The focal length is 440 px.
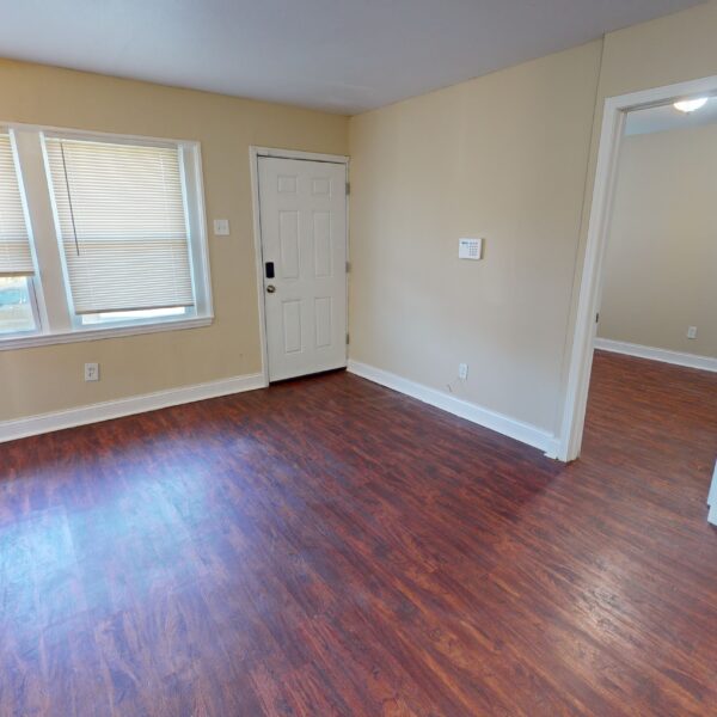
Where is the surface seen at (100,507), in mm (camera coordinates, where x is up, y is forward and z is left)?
(-799, 2352, 1383)

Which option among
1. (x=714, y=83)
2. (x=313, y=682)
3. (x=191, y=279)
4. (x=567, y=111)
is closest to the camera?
(x=313, y=682)

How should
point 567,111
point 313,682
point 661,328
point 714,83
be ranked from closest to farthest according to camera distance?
point 313,682 → point 714,83 → point 567,111 → point 661,328

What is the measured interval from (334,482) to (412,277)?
1.96m

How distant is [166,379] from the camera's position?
3.64 meters

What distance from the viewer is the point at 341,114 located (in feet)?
13.1

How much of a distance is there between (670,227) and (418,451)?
4006 millimetres

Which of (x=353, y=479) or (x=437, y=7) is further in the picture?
(x=353, y=479)

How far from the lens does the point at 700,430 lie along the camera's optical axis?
3252 millimetres

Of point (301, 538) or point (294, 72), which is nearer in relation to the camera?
point (301, 538)

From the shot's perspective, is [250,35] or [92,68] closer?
[250,35]

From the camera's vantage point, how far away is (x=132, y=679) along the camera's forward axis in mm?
1452

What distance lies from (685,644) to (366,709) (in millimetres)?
1170

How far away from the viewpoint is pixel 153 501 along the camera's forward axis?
2408 mm

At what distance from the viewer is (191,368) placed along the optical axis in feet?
12.3

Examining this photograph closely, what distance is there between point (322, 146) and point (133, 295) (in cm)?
212

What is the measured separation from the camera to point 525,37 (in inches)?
91.9

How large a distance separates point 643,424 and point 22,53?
480 centimetres

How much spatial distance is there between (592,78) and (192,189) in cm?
282

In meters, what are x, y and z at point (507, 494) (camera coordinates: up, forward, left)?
(-0.77, 2.48, -0.84)

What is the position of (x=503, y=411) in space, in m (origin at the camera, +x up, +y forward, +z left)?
(-0.39, 3.23, -1.07)

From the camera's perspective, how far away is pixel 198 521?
88.3 inches

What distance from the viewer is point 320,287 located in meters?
4.30
